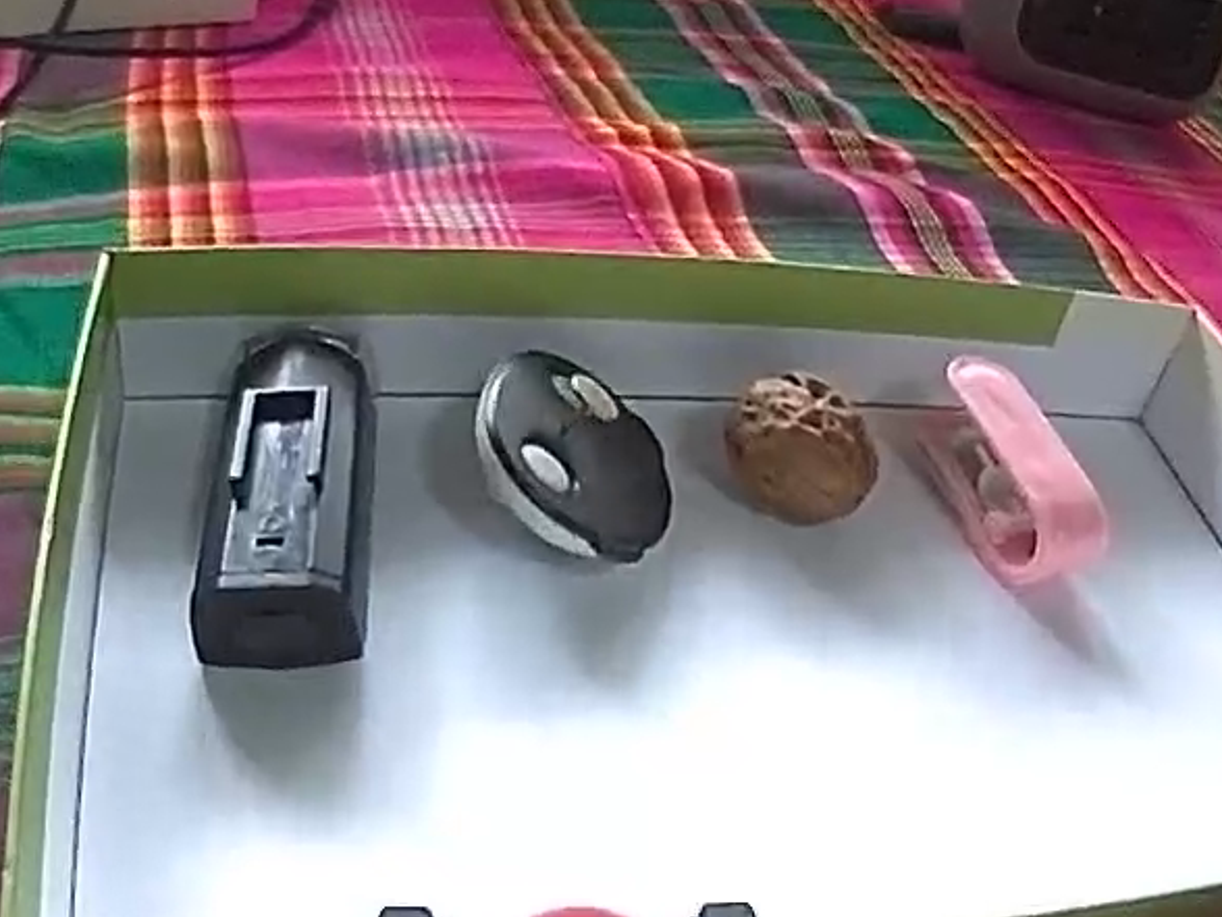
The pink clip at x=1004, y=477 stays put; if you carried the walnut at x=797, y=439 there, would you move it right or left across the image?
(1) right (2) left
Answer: 1
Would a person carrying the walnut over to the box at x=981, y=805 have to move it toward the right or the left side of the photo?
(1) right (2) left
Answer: 1
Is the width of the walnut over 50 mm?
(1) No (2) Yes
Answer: 1
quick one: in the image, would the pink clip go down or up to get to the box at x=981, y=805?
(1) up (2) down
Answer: 2
